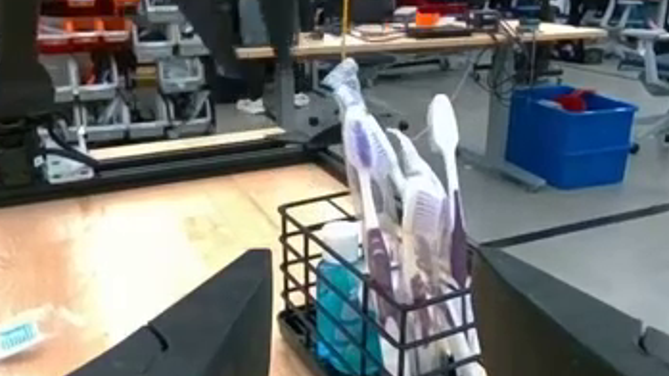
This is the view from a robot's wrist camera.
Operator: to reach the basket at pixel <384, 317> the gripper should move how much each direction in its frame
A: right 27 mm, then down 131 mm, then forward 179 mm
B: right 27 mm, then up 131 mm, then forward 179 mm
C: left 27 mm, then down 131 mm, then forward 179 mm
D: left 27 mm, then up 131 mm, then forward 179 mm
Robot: A
